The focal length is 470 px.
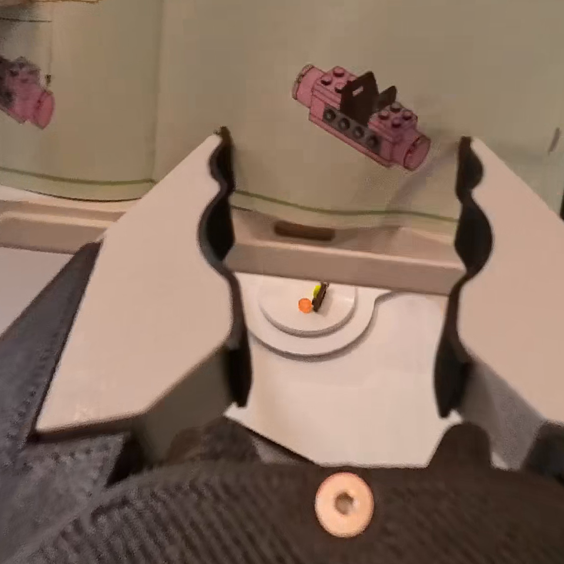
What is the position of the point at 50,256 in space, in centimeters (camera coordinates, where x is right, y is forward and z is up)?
(-14.8, 34.0, 2.2)

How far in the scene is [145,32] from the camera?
129 millimetres

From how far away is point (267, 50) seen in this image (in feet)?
0.422

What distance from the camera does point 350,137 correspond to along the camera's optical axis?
135 mm

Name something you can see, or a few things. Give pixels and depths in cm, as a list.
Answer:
- round white dish (332, 325): 28.9 cm
- white stand (363, 254): 14.0 cm

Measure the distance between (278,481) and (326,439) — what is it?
207 mm

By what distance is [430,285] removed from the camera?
0.141 metres

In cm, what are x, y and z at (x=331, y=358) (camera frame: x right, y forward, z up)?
(3.2, 28.6, -4.1)

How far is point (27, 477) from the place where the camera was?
6.7 cm

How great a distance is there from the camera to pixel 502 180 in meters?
0.100

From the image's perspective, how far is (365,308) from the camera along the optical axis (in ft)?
0.991

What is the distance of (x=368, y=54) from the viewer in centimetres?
12.7
